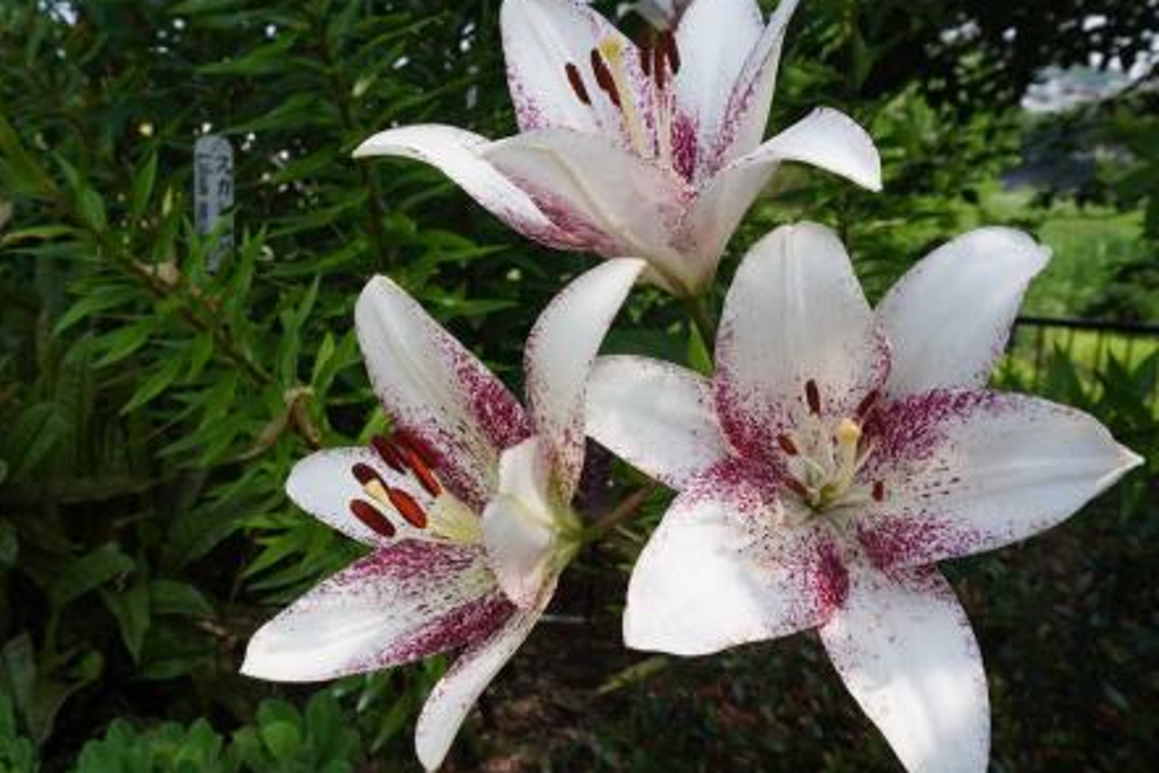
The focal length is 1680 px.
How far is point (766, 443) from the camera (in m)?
0.499
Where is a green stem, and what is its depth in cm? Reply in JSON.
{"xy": [64, 201], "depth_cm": 75.2}
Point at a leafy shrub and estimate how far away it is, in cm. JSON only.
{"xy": [6, 537], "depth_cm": 130.3}
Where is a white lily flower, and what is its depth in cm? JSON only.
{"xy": [850, 477], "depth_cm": 50.6}
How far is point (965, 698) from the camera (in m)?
0.451
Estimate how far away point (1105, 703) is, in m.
0.917
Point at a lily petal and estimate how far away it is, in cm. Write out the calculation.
Location: (978, 474)
Opposite edges: (863, 508), (1120, 445)
Size in the image = sqrt((1120 - 863)**2 + (508 - 445)**2) = 265 px
Actual size ~ 7.6 cm
Distance from the camera = focal length * actual size / size in the image = 1680 * 7.6 / 265 = 48.2 cm
